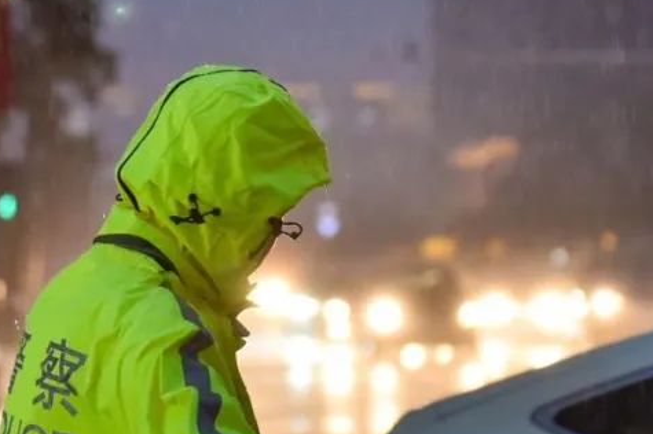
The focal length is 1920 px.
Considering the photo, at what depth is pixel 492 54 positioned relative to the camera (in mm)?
25993

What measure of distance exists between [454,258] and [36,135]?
1084cm

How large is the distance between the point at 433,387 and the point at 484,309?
1200 centimetres

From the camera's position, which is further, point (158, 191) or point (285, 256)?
point (285, 256)

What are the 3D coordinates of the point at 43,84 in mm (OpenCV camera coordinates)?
(-5846, -2731, 40473)

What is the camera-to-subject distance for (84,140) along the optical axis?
5684 centimetres

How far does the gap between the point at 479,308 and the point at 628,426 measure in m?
31.4

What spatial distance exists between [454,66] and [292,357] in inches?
320

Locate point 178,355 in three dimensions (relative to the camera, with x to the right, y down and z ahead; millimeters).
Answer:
(-189, 176, 2458)

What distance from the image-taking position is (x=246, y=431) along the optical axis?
7.97 ft

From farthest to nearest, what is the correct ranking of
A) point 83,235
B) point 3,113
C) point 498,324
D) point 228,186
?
point 83,235 > point 498,324 > point 3,113 > point 228,186

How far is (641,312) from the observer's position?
38.2m

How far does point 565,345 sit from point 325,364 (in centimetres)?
526

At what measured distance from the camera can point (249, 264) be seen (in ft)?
9.00

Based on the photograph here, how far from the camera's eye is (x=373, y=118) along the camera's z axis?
4040cm

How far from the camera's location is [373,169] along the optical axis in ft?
261

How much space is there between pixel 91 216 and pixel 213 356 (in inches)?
2355

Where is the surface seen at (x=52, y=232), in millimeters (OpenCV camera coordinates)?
(-8866, 533, 63185)

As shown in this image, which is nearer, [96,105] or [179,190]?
[179,190]

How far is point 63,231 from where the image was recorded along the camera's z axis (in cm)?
6522

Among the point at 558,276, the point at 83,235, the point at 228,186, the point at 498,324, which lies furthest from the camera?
the point at 83,235

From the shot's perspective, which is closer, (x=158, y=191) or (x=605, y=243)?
(x=158, y=191)

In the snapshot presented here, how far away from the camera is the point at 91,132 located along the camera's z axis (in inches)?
2163
